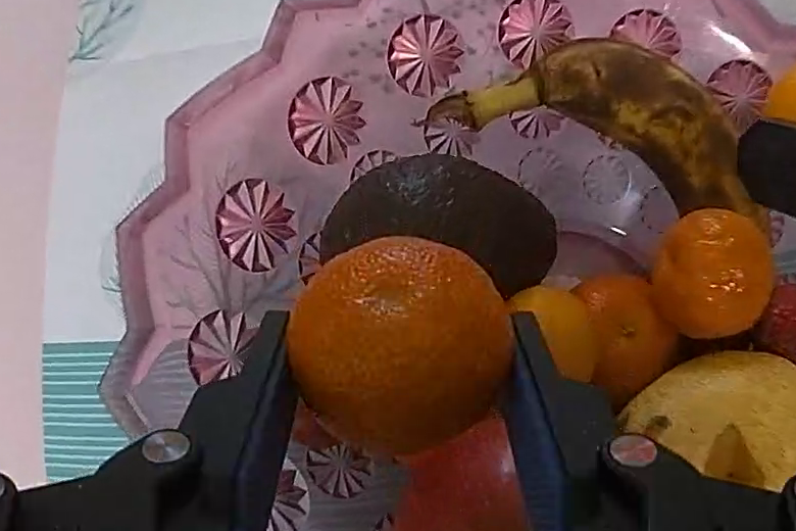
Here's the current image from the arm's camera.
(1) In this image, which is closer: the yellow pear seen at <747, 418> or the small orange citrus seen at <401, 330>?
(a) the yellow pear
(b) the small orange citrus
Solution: (b) the small orange citrus
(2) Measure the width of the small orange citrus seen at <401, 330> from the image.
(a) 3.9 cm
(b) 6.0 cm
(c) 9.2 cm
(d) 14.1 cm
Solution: (a) 3.9 cm
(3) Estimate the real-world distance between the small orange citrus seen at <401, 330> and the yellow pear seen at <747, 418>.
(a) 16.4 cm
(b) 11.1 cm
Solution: (b) 11.1 cm
